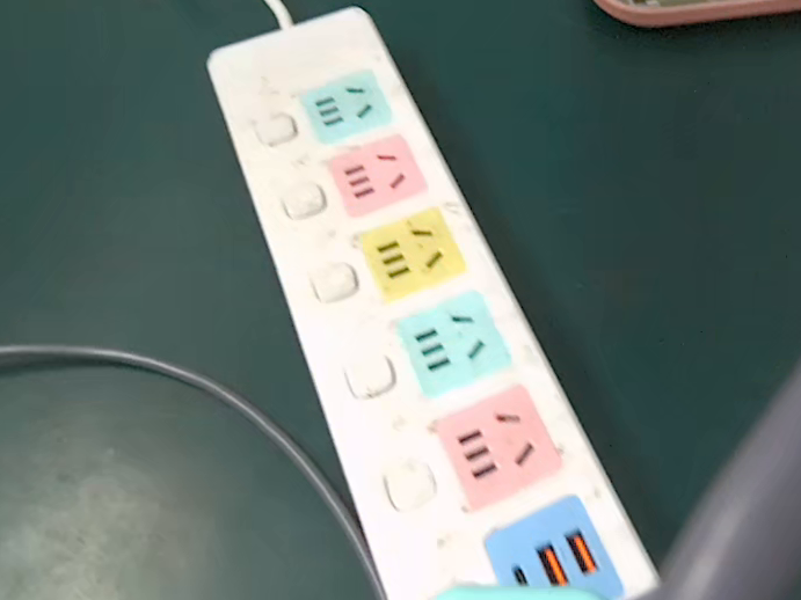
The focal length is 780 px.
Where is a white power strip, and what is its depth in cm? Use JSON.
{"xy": [486, 500], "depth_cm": 25.3}
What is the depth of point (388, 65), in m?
0.361
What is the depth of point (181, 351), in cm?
32.2
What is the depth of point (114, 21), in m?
0.430
